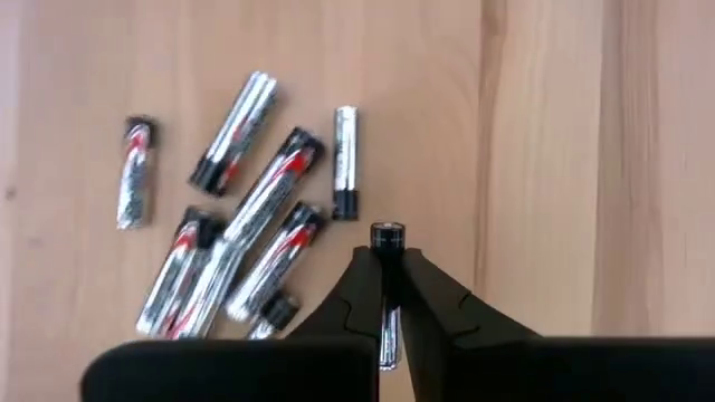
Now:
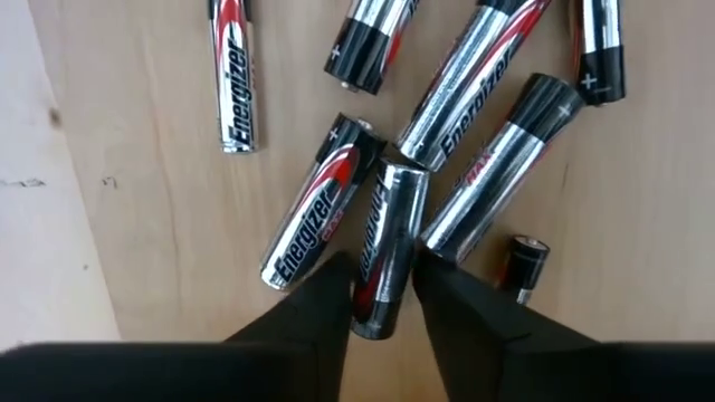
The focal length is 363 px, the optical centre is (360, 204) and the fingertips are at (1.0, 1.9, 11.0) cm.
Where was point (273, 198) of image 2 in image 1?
[152, 261]
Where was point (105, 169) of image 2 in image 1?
[35, 232]
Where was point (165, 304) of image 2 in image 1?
[56, 339]
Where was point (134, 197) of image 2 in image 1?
[50, 253]
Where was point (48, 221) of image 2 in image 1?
out of view
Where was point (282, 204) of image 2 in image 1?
[155, 266]
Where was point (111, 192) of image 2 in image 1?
[34, 248]
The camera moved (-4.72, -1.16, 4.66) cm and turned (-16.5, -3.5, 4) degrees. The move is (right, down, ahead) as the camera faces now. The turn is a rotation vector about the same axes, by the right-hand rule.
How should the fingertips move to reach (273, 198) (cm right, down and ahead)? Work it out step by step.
Same point in image 1: (152, 261)
Lens distortion: small
Without the rotation = (152, 261) rotated by (16.5, 3.5, -4) degrees = (183, 169)
Shift in x = 183 - 273 = -90 px
Pixels from centre = 183 - 360 = -177 px
Depth = (focal length · move right - pixels from centre · move ahead) / shift = (363 · (-4.72) - (-177) · 4.66) / (-90) = (-1713.36 - (-824.82)) / (-90) = -888.54 / (-90) = 9.9 cm
Right of the camera = (x - centre x) · depth / focal length = (273 - 360) · 9.9 / 363 = -2.4 cm
Down from the camera = (y - centre y) · depth / focal length = (198 - 204) · 9.9 / 363 = -0.2 cm
From the fingertips = (right, down, depth) - fingertips = (-2.4, -0.2, 9.9) - (1.0, 1.9, 11.0) = (-3.4, -2.1, -1.1) cm
Would the fingertips close on that exact spot? no
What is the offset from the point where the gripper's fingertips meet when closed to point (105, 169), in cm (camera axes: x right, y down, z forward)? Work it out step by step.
Same point in image 1: (35, 232)
Lens distortion: small
Without the rotation = (35, 232) rotated by (16.5, 3.5, -4) degrees = (69, 149)
Shift in x = 69 - 105 = -36 px
Pixels from centre = 69 - 360 = -291 px
Depth = (focal length · move right - pixels from centre · move ahead) / shift = (363 · (-4.72) - (-291) · 4.66) / (-36) = (-1713.36 - (-1356.06)) / (-36) = -357.3 / (-36) = 9.9 cm
Right of the camera = (x - centre x) · depth / focal length = (105 - 360) · 9.9 / 363 = -7.0 cm
Down from the camera = (y - centre y) · depth / focal length = (169 - 204) · 9.9 / 363 = -1.0 cm
From the fingertips = (right, down, depth) - fingertips = (-7.0, -1.0, 9.9) - (1.0, 1.9, 11.0) = (-8.0, -2.9, -1.1) cm
Would the fingertips close on that exact spot? no
